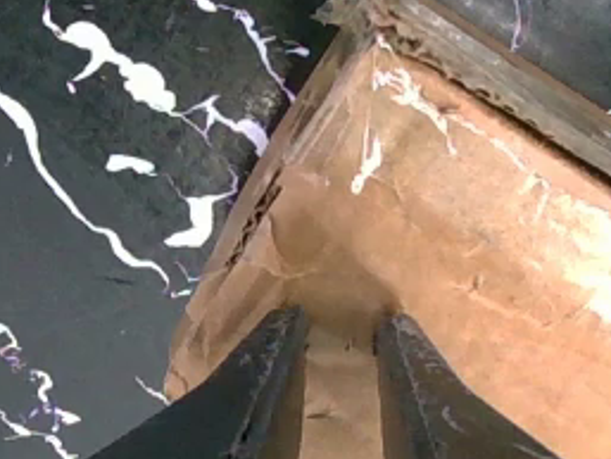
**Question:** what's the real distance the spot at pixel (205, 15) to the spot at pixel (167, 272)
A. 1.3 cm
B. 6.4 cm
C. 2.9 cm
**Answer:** B

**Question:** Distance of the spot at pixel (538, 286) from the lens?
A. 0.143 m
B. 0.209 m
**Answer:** A

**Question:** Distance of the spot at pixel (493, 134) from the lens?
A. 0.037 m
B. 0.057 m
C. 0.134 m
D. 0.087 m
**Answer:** C

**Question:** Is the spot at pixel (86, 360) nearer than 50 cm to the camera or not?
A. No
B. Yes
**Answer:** B

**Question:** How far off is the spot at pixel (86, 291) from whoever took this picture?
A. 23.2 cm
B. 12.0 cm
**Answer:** A

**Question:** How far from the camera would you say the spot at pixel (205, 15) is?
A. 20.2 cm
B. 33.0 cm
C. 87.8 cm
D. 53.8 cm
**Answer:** A

